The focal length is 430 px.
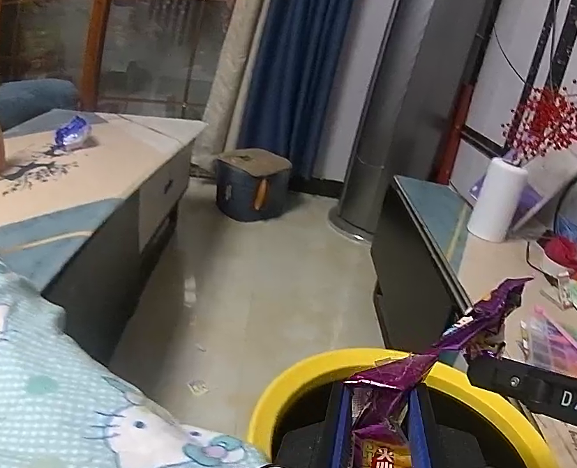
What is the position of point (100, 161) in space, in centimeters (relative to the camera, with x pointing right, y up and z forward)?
(-49.7, 19.9, 104.1)

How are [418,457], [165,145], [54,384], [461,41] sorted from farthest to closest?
[461,41] → [165,145] → [54,384] → [418,457]

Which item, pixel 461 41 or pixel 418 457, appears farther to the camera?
pixel 461 41

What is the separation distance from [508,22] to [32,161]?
1.733 metres

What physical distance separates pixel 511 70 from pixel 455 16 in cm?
32.7

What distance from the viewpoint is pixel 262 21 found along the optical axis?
1.768 metres

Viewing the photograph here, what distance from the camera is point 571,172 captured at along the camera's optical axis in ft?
3.012

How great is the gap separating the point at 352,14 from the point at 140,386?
1.771 meters

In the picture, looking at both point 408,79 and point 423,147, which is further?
point 423,147

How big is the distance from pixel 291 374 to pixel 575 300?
0.667 metres

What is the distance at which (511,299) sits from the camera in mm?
206

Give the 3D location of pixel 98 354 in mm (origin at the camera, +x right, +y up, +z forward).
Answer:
(-447, -254, 886)

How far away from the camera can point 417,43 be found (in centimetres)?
150.6

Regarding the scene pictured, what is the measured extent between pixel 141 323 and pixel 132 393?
949 millimetres

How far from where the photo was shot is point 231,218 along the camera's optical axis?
1.819m

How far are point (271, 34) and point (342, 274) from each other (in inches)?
44.03

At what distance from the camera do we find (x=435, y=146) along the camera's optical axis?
5.760 feet

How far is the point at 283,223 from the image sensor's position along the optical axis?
1.861 meters

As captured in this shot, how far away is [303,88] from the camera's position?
6.208 feet

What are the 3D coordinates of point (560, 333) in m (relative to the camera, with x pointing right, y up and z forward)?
(0.429, -0.153, 0.568)

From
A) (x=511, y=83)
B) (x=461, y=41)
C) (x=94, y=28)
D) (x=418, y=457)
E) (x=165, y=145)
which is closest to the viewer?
(x=418, y=457)

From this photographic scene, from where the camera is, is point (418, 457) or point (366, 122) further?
point (366, 122)

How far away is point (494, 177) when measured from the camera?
898mm
